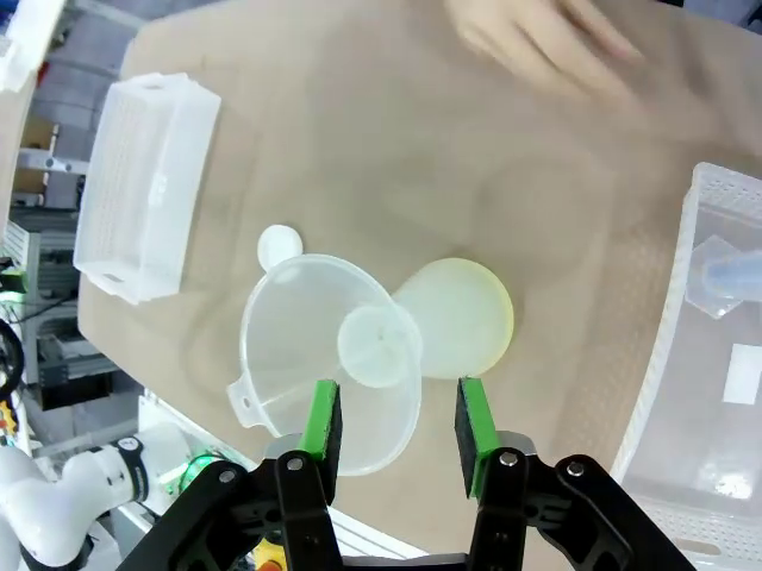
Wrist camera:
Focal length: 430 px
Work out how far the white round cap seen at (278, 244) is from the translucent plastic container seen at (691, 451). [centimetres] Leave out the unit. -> 45.8
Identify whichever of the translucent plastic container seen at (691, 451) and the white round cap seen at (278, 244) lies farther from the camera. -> white round cap
